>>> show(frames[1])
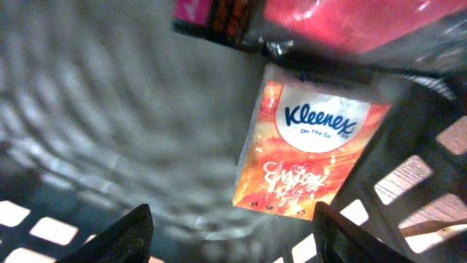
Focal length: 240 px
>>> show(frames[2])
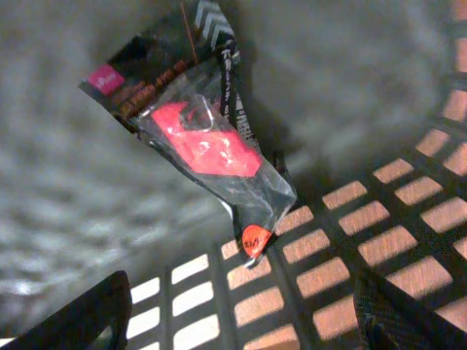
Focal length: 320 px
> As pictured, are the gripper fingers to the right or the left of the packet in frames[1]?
left
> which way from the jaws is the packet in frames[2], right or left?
left
